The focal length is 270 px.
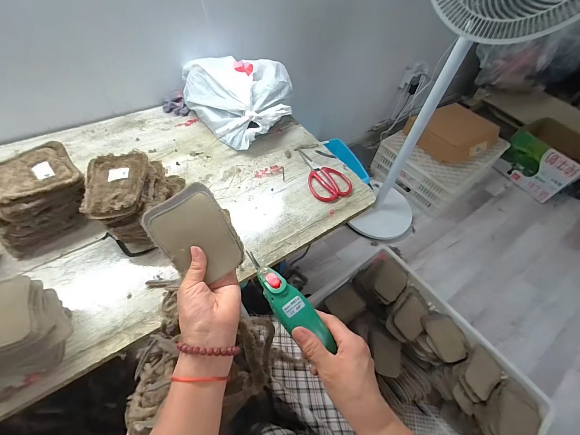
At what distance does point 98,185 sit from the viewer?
0.471 meters

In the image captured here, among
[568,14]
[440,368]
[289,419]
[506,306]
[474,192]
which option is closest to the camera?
[289,419]

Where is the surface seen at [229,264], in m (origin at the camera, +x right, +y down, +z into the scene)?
(-0.080, 0.062, 0.360)

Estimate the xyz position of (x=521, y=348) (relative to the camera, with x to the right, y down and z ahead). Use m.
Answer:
(0.799, 0.452, 0.936)

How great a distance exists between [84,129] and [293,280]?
824mm

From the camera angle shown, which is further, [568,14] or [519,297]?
[519,297]

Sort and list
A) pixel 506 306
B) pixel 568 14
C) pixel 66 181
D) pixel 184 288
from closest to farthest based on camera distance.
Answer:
1. pixel 184 288
2. pixel 66 181
3. pixel 568 14
4. pixel 506 306

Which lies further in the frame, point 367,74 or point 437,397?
point 367,74

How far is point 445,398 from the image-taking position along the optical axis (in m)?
0.799

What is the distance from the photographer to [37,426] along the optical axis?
0.651 metres

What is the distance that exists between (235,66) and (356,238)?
859mm

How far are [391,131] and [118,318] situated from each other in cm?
152.3

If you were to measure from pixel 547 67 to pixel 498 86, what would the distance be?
0.926ft

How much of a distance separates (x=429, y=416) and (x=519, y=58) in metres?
1.867

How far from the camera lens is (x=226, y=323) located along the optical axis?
1.028 feet

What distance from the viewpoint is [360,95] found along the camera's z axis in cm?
161.1

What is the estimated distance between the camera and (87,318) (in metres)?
0.428

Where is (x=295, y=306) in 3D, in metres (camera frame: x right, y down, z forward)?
(0.007, 0.107, 0.325)

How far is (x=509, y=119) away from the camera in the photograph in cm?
169.5

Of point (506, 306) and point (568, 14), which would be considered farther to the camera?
point (506, 306)

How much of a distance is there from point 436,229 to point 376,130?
2.349 ft

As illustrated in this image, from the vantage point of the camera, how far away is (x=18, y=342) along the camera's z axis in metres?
0.321

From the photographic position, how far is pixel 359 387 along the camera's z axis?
277 mm
